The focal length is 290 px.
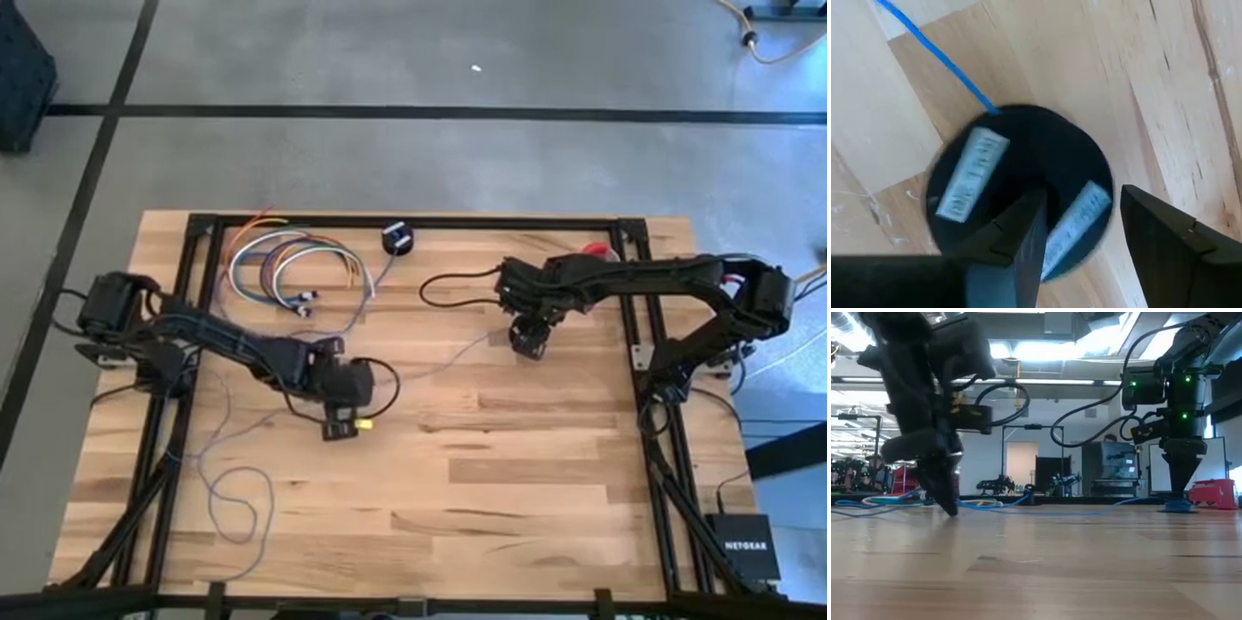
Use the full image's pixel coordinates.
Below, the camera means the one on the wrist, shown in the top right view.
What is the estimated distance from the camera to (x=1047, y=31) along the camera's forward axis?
10.8cm

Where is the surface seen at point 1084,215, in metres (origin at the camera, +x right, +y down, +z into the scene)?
(0.020, 0.025, 0.113)

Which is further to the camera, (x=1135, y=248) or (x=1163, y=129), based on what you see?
(x=1163, y=129)

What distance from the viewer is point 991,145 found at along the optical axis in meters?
0.107

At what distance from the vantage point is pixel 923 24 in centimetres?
10.5

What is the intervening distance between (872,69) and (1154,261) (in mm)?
115

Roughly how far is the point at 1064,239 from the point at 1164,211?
0.156 feet

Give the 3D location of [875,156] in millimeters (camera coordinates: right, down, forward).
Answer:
(-62, 1, 115)

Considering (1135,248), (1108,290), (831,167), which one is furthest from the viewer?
(1108,290)

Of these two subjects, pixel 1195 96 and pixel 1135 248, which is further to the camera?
pixel 1195 96

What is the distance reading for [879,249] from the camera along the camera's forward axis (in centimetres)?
12.4

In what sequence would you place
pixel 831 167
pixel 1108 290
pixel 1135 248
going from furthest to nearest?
pixel 1108 290
pixel 831 167
pixel 1135 248

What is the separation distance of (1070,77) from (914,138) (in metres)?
0.066

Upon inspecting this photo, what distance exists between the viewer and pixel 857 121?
11.1 cm

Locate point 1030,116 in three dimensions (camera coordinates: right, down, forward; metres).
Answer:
(-0.002, -0.014, 0.108)

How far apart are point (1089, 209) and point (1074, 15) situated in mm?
77

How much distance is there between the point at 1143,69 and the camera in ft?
0.375

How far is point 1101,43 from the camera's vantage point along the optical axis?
0.111 meters

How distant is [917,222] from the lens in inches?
4.82

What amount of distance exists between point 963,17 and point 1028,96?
3.7 centimetres

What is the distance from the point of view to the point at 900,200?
120 millimetres
